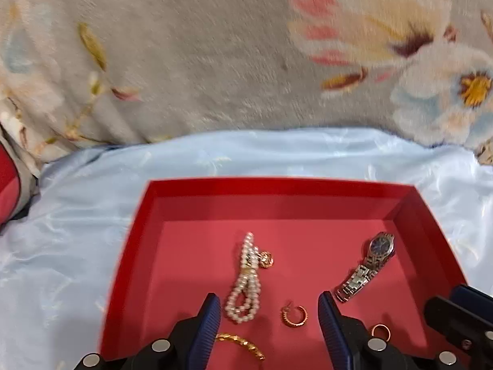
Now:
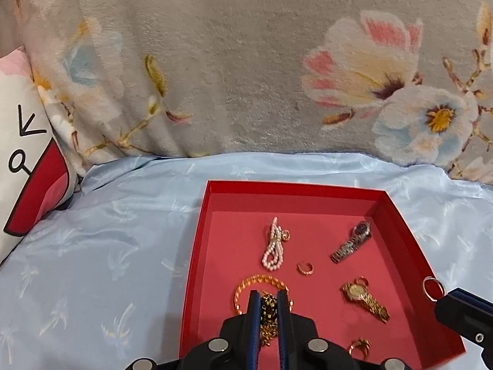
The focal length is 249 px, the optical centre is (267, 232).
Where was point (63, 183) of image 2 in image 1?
[14, 191]
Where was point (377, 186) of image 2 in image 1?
[400, 177]
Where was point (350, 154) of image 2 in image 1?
[360, 130]
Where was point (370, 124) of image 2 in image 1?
[387, 91]
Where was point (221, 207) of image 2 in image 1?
[173, 217]
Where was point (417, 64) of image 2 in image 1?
[450, 15]
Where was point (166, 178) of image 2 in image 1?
[111, 176]
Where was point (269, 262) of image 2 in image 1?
[237, 309]
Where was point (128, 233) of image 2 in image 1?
[61, 259]
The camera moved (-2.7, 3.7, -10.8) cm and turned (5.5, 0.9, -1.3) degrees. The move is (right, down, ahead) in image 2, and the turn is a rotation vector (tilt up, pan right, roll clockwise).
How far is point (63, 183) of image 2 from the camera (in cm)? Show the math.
In image 1: (14, 191)
Lens distortion: too large to triangulate
Estimated depth ≈ 33.8 cm
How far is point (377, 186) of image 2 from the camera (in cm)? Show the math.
In image 1: (400, 177)
Lens distortion: too large to triangulate
Estimated depth ≈ 36.2 cm
